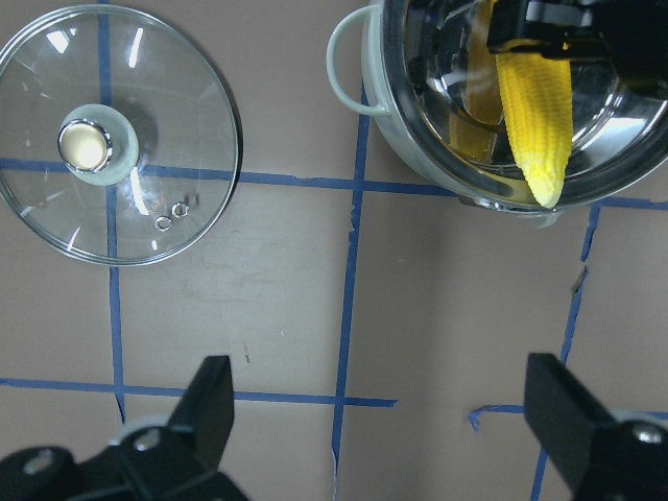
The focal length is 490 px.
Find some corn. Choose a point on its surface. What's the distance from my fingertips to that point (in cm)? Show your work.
Where the fingertips would meet: pixel (377, 367), depth ≈ 15.9 cm
Corn: pixel (534, 82), depth ≈ 32.7 cm
Ahead = object depth - fingertip depth = 32.7 - 15.9 = 16.8 cm
Right of the fingertips ≈ 11.7 cm
Down from the fingertips ≈ -15.0 cm
Distance = √(ahead² + right² + down²) = √(16.8² + 11.7² + (-15.0)²) = 25.4 cm
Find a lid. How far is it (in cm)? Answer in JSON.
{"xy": [121, 127], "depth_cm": 41.8}
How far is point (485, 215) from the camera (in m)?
0.483
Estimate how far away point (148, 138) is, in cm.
45.7
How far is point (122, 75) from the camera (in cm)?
44.3
